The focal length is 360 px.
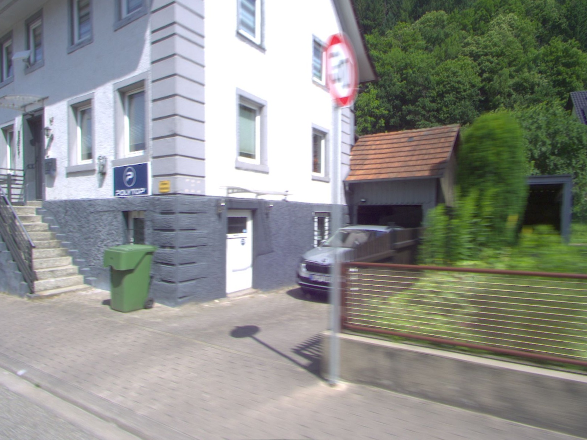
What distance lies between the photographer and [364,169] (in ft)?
41.1

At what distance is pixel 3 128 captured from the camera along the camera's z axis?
10.5 metres

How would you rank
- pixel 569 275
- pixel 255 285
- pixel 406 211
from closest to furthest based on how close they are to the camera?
1. pixel 569 275
2. pixel 255 285
3. pixel 406 211

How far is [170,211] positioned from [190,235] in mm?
543

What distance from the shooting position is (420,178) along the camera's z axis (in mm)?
10909

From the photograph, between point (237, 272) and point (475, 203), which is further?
point (237, 272)

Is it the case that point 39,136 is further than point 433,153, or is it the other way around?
point 433,153

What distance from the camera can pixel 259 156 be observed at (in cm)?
860

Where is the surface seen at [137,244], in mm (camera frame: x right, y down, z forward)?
(-3238, 480, 7320)

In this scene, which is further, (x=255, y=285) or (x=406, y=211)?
(x=406, y=211)

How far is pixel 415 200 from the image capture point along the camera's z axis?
456 inches

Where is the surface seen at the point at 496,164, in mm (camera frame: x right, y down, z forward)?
(2498, -653, 4560)

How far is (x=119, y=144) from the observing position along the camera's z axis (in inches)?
289

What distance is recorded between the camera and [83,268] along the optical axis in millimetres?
7833

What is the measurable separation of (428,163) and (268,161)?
5.62 meters

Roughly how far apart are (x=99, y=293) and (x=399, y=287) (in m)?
5.81

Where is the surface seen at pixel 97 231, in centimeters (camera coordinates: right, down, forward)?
(-427, 24, 768)

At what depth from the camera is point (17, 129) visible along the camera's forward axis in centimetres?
996

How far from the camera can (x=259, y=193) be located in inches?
316

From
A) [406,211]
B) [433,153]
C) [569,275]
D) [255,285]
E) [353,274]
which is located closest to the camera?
[569,275]

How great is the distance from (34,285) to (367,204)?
9.59 meters

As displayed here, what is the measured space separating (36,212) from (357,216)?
377 inches

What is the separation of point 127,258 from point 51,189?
4860 mm
